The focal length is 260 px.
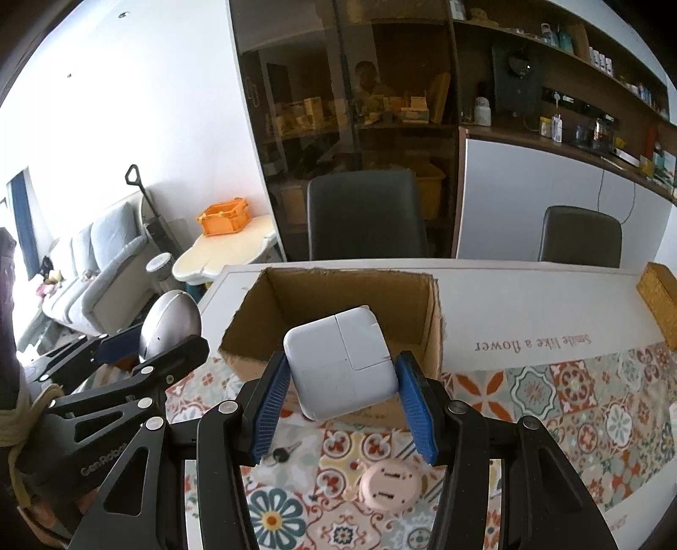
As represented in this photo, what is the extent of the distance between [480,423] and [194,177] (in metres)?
1.871

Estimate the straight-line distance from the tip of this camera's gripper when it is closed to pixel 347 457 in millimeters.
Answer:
240

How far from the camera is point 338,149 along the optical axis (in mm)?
1009

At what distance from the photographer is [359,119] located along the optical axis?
0.874 meters

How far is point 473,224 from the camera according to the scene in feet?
3.061

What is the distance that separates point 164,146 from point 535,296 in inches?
81.39

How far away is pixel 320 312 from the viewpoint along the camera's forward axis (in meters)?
0.389

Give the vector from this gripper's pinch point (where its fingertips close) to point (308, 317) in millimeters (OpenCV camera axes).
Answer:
(-54, 4, 275)

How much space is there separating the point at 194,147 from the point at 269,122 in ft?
2.371

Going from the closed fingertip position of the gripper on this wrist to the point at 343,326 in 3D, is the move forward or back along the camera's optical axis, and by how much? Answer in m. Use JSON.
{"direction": "back", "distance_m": 0.019}

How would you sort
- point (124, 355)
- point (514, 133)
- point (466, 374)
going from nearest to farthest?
1. point (124, 355)
2. point (466, 374)
3. point (514, 133)

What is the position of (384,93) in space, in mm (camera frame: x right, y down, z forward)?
(189, -889, 916)

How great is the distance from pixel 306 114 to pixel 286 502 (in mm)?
1216

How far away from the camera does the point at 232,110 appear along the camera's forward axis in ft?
3.672

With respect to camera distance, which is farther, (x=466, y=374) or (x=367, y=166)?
(x=367, y=166)

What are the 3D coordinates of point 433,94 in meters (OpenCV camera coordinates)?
(0.378, -0.825, 0.812)

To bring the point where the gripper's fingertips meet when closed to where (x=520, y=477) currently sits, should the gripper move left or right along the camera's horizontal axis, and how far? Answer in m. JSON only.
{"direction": "right", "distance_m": 0.046}

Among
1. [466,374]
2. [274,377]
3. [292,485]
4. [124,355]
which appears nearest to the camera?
[274,377]

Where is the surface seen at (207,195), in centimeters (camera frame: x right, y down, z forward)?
(-89.6, -64.1, 148.9)

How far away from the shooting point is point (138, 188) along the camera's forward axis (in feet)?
4.847

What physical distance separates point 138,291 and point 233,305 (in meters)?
1.605

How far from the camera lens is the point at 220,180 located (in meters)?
1.412

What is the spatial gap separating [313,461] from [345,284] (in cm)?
24.1

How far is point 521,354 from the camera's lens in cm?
35.6

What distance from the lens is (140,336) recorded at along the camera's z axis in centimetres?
14.3

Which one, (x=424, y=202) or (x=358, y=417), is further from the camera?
(x=424, y=202)

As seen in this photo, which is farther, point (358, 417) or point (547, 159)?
point (547, 159)
